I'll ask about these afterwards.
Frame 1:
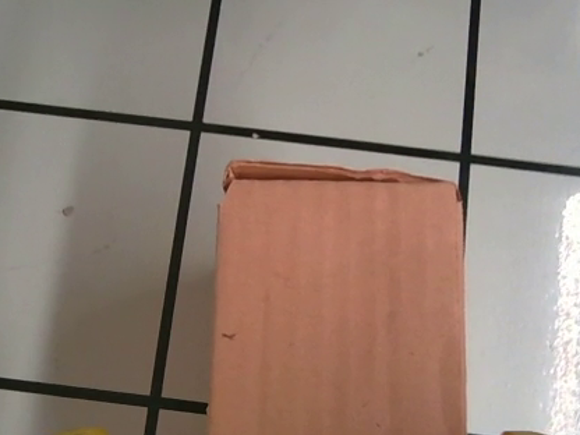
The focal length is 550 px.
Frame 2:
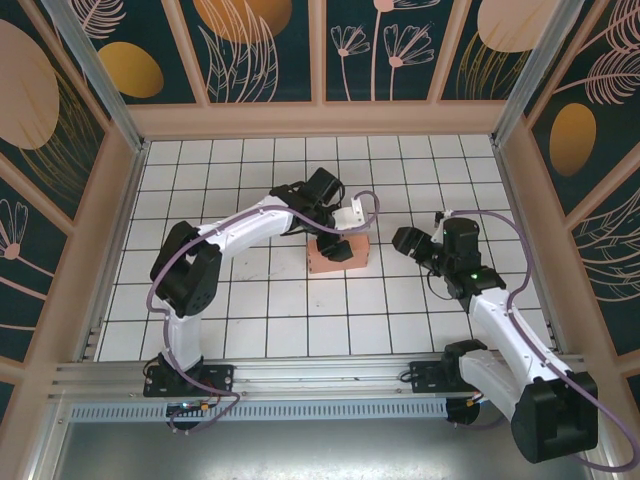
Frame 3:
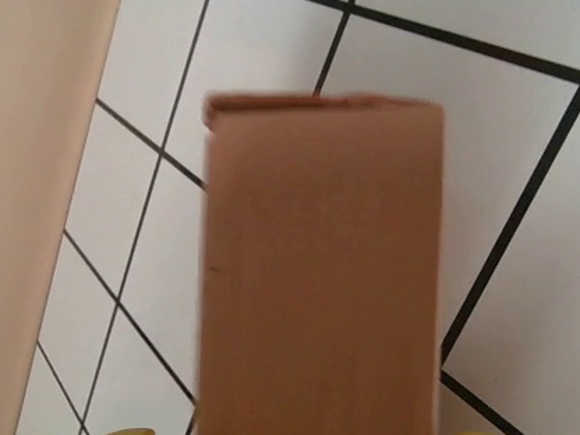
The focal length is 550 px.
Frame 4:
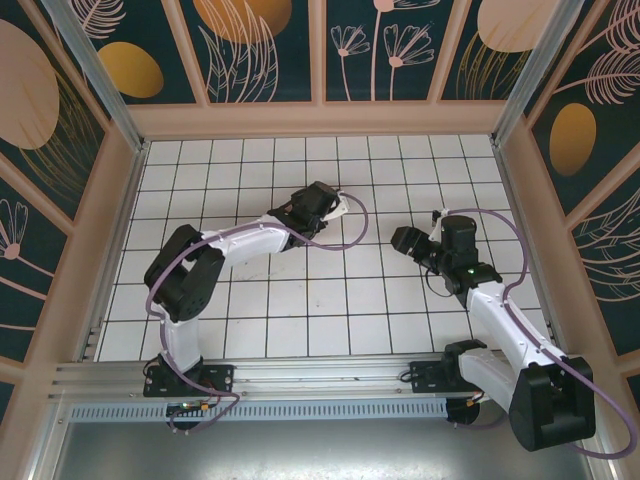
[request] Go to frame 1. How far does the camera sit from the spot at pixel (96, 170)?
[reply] 203 mm
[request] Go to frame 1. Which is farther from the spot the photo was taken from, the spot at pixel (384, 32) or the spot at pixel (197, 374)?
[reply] the spot at pixel (384, 32)
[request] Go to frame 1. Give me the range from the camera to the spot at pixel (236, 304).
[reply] 87 mm
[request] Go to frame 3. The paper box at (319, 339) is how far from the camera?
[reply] 91 mm
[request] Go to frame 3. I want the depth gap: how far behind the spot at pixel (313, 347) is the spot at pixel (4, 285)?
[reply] 347 mm
